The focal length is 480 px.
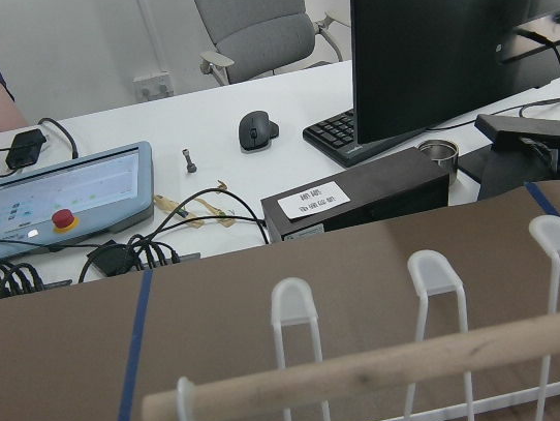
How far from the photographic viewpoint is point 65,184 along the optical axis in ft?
2.653

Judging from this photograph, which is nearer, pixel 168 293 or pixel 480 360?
pixel 480 360

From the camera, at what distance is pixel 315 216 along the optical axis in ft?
1.879

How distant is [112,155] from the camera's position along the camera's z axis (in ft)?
2.806

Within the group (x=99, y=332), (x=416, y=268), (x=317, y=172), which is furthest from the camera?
(x=317, y=172)

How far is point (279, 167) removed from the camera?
2.608 ft

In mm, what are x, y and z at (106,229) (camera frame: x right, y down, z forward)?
(-254, 27, 704)

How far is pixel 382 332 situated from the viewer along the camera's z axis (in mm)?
386

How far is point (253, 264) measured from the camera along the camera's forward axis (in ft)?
1.552

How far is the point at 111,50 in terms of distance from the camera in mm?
2215

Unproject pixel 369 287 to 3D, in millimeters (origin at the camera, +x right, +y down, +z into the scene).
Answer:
(79, 68, 425)

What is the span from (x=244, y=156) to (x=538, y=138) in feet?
1.503

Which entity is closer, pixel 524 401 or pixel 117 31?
pixel 524 401

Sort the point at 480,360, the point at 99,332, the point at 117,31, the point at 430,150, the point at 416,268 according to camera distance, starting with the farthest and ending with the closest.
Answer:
1. the point at 117,31
2. the point at 430,150
3. the point at 99,332
4. the point at 416,268
5. the point at 480,360

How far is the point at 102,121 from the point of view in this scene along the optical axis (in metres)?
1.054

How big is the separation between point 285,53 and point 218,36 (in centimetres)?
28.3

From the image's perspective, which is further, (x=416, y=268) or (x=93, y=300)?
(x=93, y=300)

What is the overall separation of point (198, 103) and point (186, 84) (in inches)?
55.44

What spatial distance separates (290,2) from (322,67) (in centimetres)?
90.0

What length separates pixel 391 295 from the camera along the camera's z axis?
0.415m

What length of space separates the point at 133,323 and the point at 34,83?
2211 mm

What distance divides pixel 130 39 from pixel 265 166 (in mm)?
1704

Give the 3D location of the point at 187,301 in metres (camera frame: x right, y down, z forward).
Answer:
(-0.086, 0.085, 0.448)
